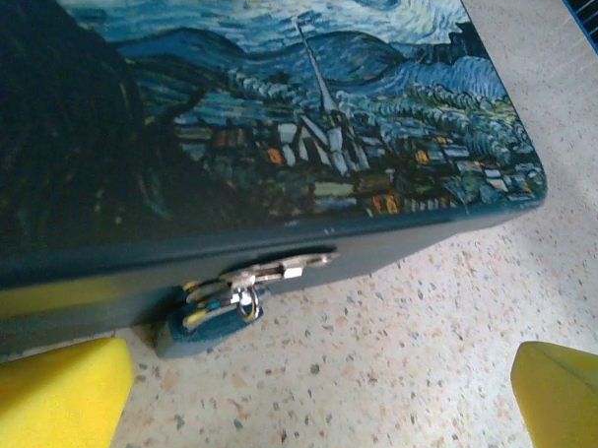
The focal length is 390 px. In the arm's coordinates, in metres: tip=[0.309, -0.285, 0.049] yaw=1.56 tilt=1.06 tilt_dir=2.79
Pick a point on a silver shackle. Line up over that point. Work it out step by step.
Silver shackle: pixel (196, 318)
Spot straight below the gripper: (260, 375)
Offset right in the image ≈ -0.030 m
Offset up in the image ≈ 0.008 m
Image right, in the arm's axes = (cos(yaw), sin(yaw)) = (cos(1.56), sin(1.56)) = (0.011, 1.000)
Image up, in the arm's axes = (-sin(yaw), cos(yaw)) = (-1.000, 0.011)
Move = offset right · image right + offset up · image up = -0.030 · (0.011, 1.000) + 0.008 · (-1.000, 0.011) = (-0.008, -0.030) m
New position = tip + move = (0.309, -0.285) + (-0.008, -0.030) = (0.301, -0.315) m
Length of the move = √((-0.008)² + (-0.030)²) = 0.031 m
Lined up already (within 0.02 m)? 0.031 ≥ 0.02, so no
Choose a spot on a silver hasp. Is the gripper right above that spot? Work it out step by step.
Silver hasp: pixel (287, 270)
Spot straight below the gripper: (260, 375)
Offset right in the image ≈ -0.022 m (measured parallel to the ground, though from here the point appears right of the landing spot)
Offset up in the image ≈ 0.011 m
Image right, in the arm's axes = (cos(yaw), sin(yaw)) = (cos(1.56), sin(1.56)) = (0.011, 1.000)
Image up, in the arm's axes = (-sin(yaw), cos(yaw)) = (-1.000, 0.011)
Move = offset right · image right + offset up · image up = -0.022 · (0.011, 1.000) + 0.011 · (-1.000, 0.011) = (-0.011, -0.022) m
New position = tip + move = (0.309, -0.285) + (-0.011, -0.022) = (0.298, -0.307) m
Length of the move = √((-0.011)² + (-0.022)²) = 0.025 m
Lined up (within 0.02 m)? 0.025 ≥ 0.02, so no
